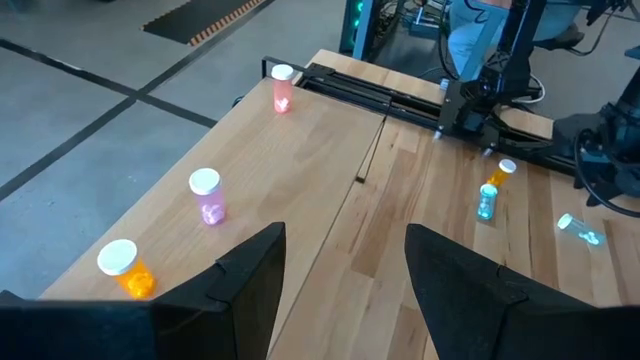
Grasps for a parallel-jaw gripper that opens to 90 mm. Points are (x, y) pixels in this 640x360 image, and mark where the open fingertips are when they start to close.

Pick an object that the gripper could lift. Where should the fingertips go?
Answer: [[102, 293], [157, 253]]

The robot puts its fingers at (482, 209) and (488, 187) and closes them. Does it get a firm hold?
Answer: No

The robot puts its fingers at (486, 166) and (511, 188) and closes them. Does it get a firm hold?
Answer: Yes

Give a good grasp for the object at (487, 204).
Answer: [[485, 177], [514, 186]]

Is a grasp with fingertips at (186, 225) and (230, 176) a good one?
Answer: Yes

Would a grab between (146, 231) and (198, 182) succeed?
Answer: No

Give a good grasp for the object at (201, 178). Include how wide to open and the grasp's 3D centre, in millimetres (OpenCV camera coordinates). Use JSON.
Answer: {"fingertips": [[184, 205], [235, 192]], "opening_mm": 48, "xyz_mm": [-108, 16, 314]}

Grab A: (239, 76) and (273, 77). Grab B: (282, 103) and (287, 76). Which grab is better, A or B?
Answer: B

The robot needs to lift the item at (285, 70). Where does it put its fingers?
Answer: [[265, 89], [300, 91]]

